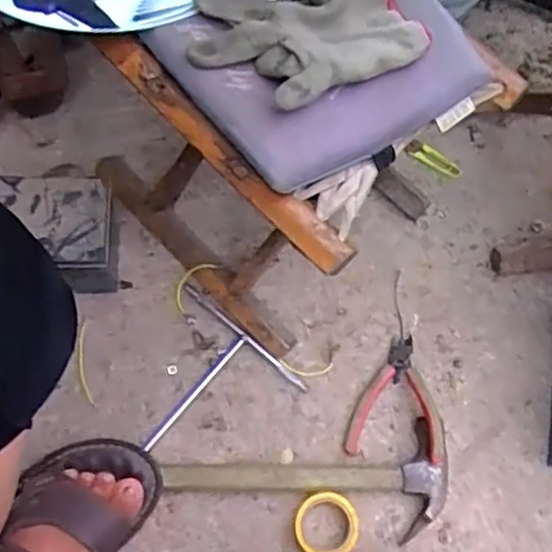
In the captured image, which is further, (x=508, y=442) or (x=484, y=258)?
(x=484, y=258)

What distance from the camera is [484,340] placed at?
758mm

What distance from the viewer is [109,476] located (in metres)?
0.649

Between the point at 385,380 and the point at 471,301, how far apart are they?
14.5 centimetres

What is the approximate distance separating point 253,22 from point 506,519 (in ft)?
1.786

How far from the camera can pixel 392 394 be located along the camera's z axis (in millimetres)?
739

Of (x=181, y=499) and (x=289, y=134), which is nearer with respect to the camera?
(x=289, y=134)

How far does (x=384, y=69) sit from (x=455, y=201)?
0.354m

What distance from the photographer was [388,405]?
73.7 centimetres

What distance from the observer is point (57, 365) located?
0.347 metres

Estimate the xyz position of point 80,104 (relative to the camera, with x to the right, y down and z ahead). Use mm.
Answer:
(-235, -206, 809)

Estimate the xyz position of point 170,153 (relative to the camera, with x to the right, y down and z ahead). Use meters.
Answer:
(-0.126, -0.147, 0.805)

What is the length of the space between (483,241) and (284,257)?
0.812ft

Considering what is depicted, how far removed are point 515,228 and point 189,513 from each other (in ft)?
1.665

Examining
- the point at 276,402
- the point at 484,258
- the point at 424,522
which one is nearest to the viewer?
the point at 424,522

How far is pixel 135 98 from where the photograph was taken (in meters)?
0.818

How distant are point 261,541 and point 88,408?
0.223 m

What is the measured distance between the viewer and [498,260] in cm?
78.2

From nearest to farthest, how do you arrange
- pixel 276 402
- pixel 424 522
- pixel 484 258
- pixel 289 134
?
pixel 289 134 < pixel 424 522 < pixel 276 402 < pixel 484 258

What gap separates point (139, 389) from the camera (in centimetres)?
71.8

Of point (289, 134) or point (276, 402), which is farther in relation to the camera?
point (276, 402)

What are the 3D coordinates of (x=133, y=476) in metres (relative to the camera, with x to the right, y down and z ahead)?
(-0.137, 0.194, 0.658)

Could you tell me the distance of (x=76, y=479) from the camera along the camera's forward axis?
64.5cm
